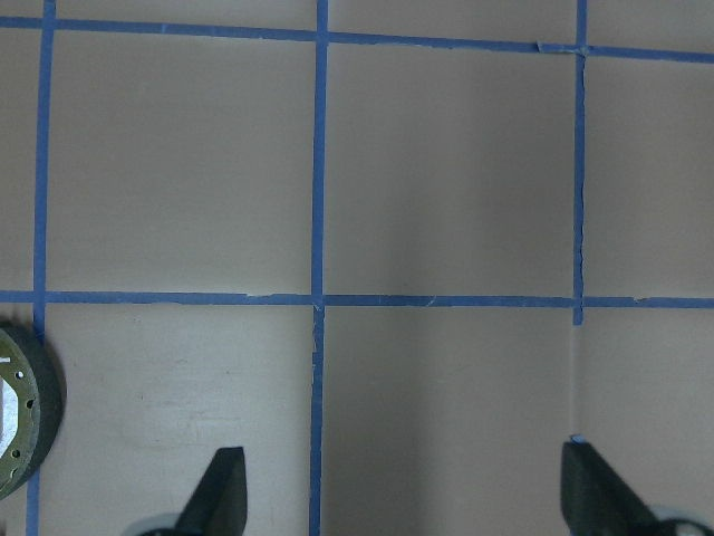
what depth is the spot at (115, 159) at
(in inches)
Seen from the camera, the spot at (115, 159) lies at a depth of 17.9 in.
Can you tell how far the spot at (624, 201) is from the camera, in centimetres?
Looking through the camera, the spot at (624, 201) is about 49.1 cm away.
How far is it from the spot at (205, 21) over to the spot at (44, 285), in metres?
A straight line from the spot at (205, 21) to the spot at (44, 285) would be 0.272 m long.
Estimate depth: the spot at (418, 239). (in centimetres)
Along the camera's viewing axis, the spot at (418, 239) is 47.5 cm out.
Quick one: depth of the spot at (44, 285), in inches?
From the viewpoint of this photo, the spot at (44, 285) is 17.6 in away.
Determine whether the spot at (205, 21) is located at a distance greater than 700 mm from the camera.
Nope
